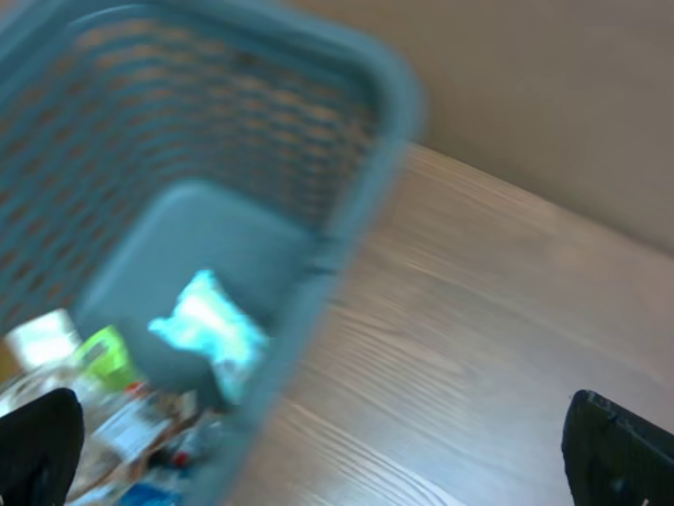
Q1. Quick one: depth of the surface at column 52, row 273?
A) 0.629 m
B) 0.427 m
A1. B

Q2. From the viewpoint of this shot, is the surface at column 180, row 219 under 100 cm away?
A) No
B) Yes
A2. B

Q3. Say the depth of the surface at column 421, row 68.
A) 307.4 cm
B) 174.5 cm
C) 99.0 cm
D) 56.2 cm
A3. D

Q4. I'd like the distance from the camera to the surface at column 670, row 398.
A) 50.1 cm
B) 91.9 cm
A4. A

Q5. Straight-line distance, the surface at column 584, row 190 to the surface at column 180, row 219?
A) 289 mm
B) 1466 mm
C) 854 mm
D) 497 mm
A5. D

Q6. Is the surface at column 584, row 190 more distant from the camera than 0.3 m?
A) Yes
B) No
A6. A

